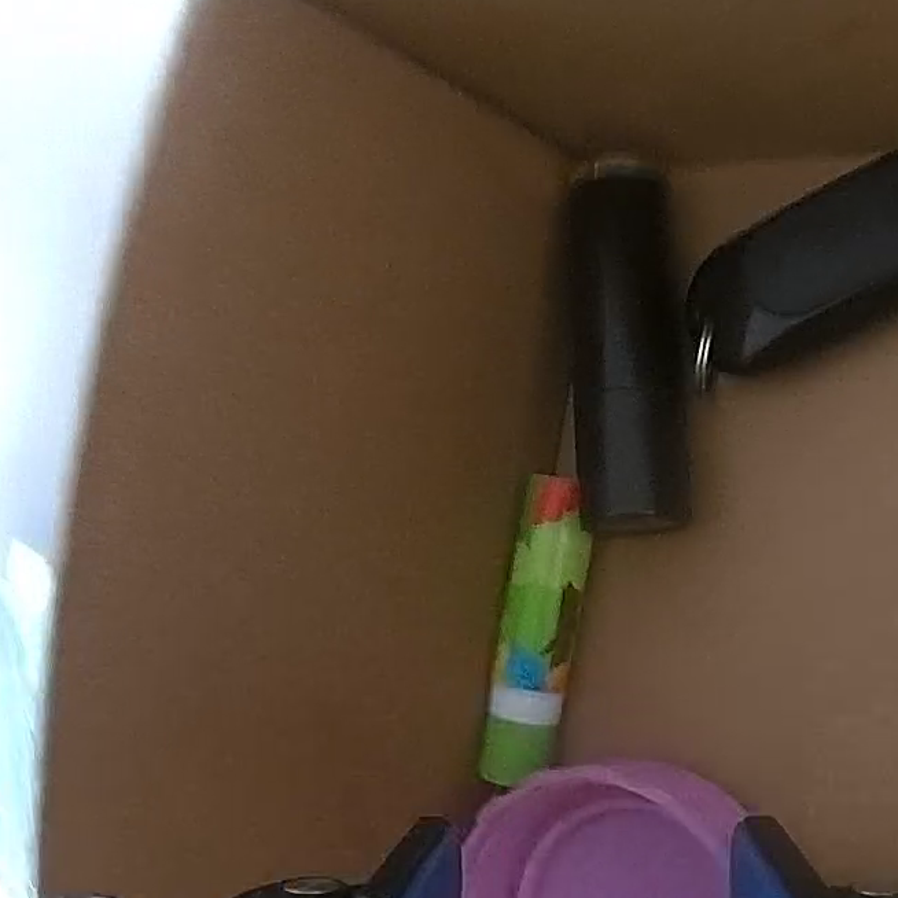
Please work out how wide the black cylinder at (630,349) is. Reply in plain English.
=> The true width of the black cylinder at (630,349) is 24 millimeters.
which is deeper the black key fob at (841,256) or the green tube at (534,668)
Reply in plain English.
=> Of the pair the black key fob at (841,256) and the green tube at (534,668), the one farther out is the green tube.
